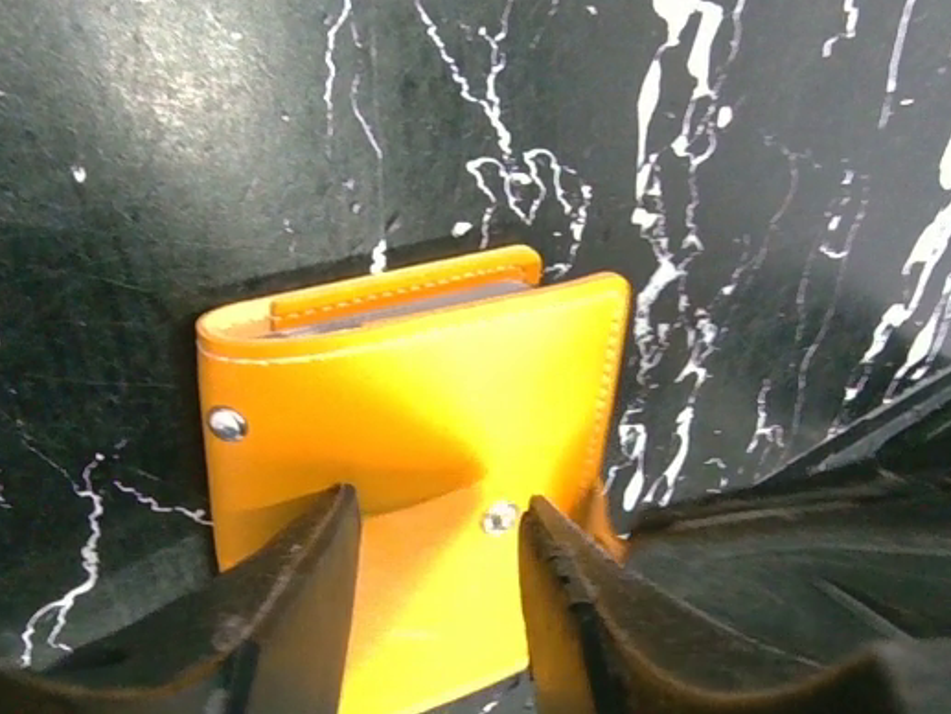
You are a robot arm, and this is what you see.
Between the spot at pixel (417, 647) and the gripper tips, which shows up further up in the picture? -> the gripper tips
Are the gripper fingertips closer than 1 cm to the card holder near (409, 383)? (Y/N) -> N
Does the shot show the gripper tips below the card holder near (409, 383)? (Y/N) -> Y
